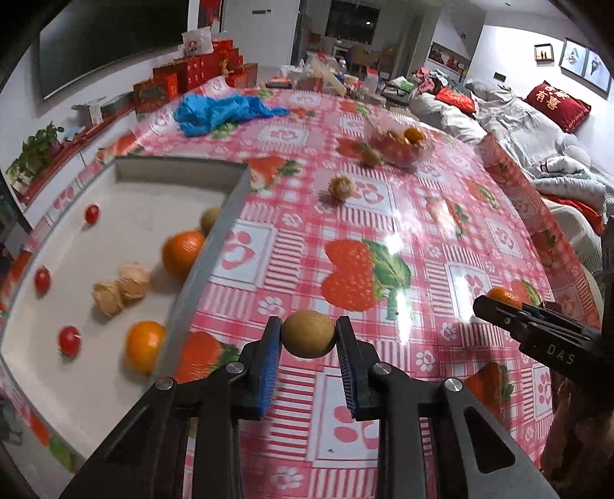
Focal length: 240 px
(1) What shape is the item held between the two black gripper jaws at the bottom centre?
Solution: Round, like a small ball
(2) Tell me how far into the scene the brown round fruit at (308, 334) sits, measured from the camera. Round it. Answer in a sentence.
Solution: The camera sees the brown round fruit at (308, 334) at a depth of 10 cm.
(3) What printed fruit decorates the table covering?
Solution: Red strawberries with green leaves
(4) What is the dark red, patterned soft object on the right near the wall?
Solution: It is a cushion.
